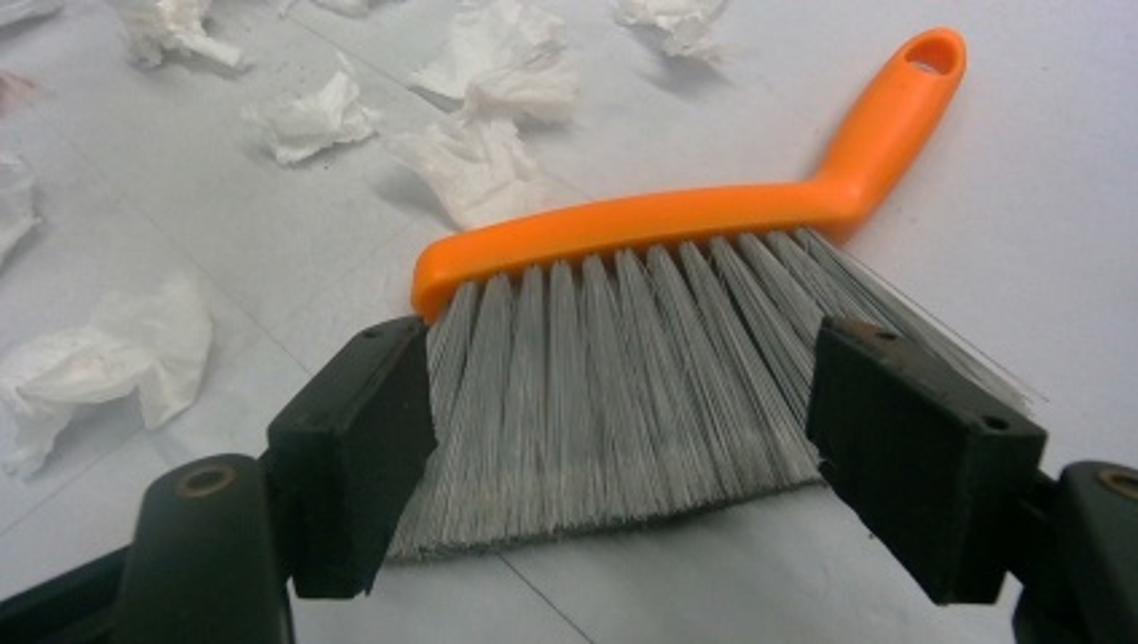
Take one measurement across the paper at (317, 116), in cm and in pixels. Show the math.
Physical span ≈ 3.4 cm
Edge pixels: (266, 144), (359, 95)
Apparent span = √((359 − 266)² + (144 − 95)²) = 105 px
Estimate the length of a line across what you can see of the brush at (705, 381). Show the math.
Physical span ≈ 7.7 cm
Edge pixels: (638, 196), (747, 496)
Apparent span = √((747 − 638)² + (496 − 196)²) = 319 px
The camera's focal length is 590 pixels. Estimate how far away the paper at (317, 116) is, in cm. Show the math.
Distance from the camera = focal length × physical span ÷ apparent span = 590 × 3.4 ÷ 105 = 19.1 cm
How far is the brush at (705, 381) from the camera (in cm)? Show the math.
Distance from the camera = focal length × physical span ÷ apparent span = 590 × 7.7 ÷ 319 = 14.2 cm
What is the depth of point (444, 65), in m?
0.209
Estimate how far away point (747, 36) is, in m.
0.224
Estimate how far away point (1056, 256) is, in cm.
16.7
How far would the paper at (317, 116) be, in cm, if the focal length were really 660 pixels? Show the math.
Distance from the camera = focal length × physical span ÷ apparent span = 660 × 3.4 ÷ 105 = 21.4 cm
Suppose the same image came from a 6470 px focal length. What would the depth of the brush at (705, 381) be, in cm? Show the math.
Distance from the camera = focal length × physical span ÷ apparent span = 6470 × 7.7 ÷ 319 = 156.2 cm
